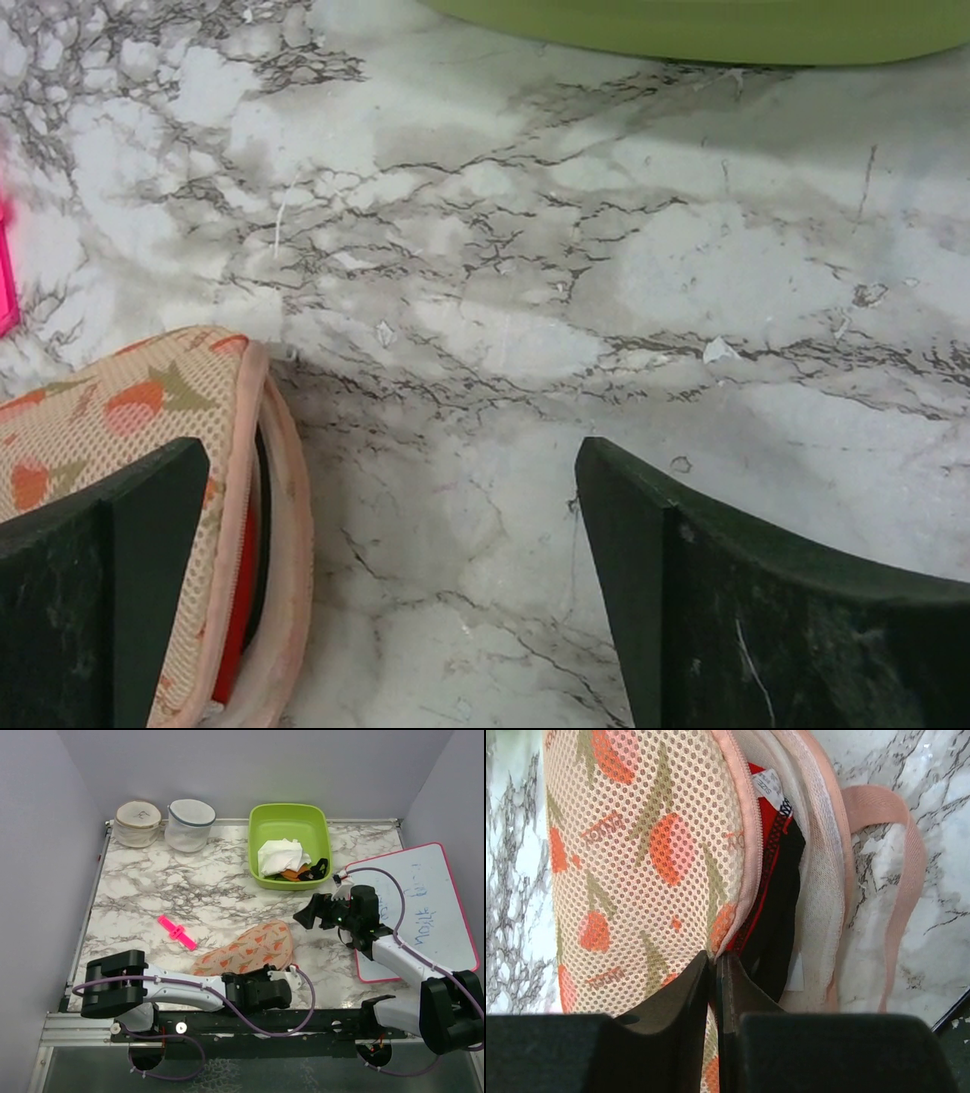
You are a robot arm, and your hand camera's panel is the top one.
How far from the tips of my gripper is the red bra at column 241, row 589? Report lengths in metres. 0.095 m.
